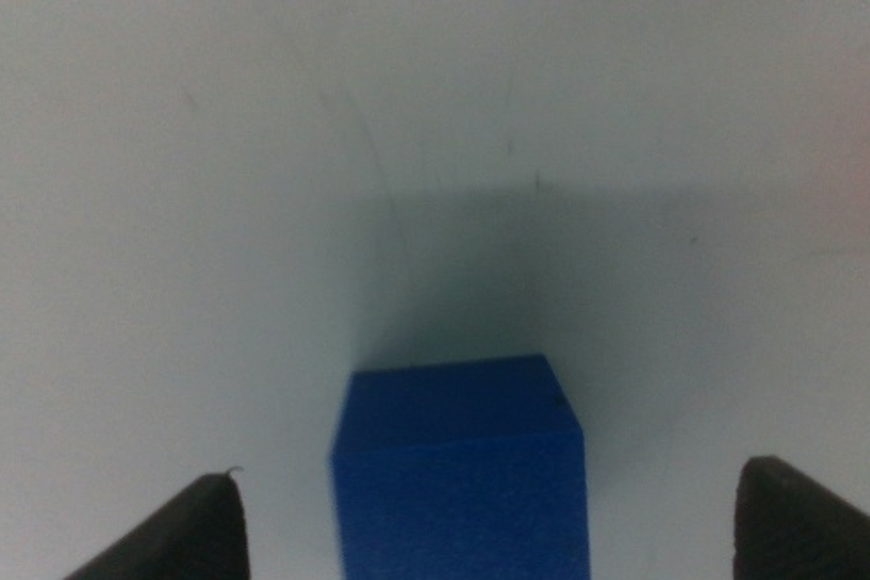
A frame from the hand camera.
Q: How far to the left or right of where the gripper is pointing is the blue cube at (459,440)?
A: 0.6 cm left
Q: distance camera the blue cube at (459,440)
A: 14.7 cm
